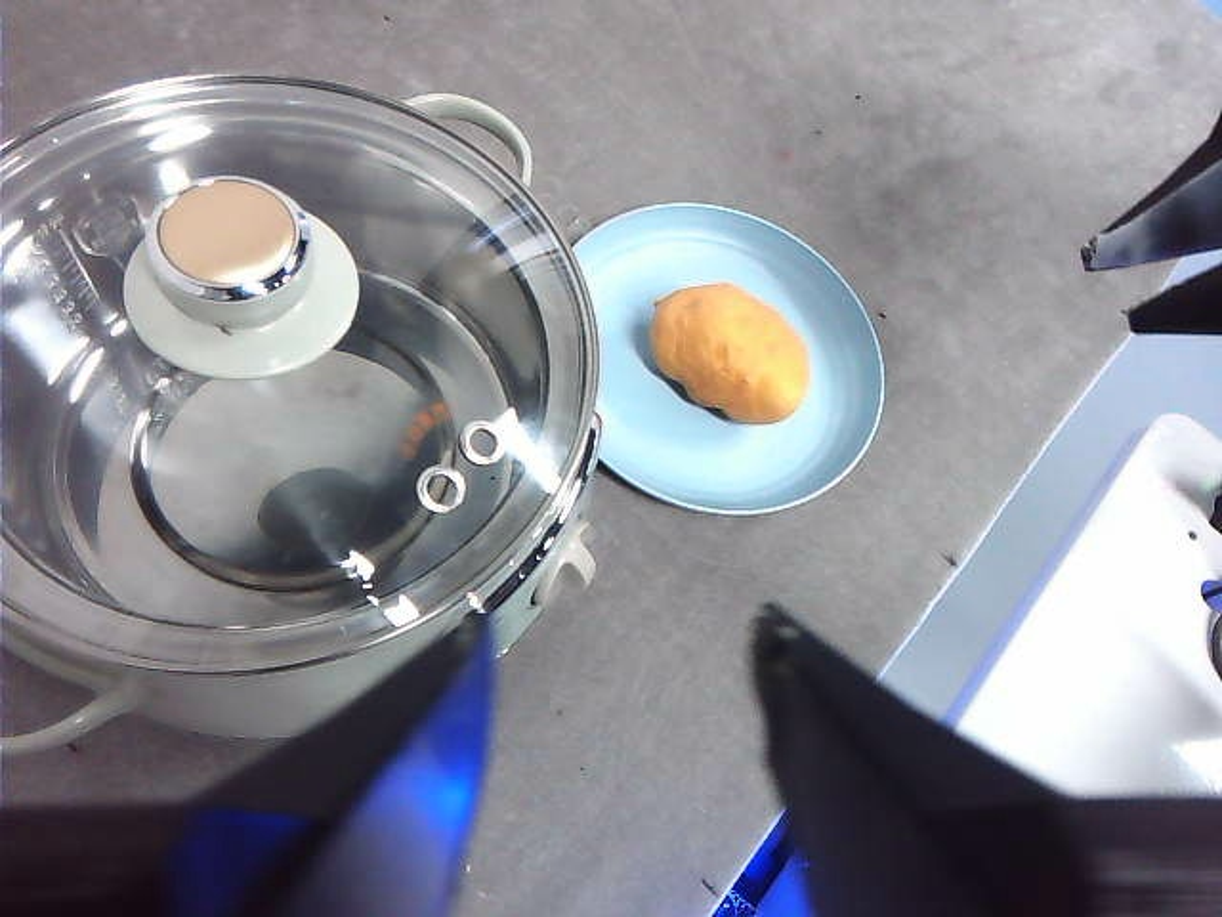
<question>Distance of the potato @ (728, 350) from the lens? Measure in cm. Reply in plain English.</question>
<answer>In this image, the depth of the potato @ (728, 350) is roughly 44.7 centimetres.</answer>
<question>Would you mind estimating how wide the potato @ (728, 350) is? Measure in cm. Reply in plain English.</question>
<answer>The physical width of the potato @ (728, 350) comes out to 6.4 centimetres.</answer>
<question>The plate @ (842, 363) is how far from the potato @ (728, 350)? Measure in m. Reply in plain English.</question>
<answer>From the potato @ (728, 350) to the plate @ (842, 363) it is 0.104 metres.</answer>
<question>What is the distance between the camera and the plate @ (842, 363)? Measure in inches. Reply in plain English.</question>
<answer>The camera is separated from the plate @ (842, 363) by 20.4 inches.</answer>
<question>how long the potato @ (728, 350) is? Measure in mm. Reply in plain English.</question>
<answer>The longest side of the potato @ (728, 350) is approximately 94 millimetres.</answer>
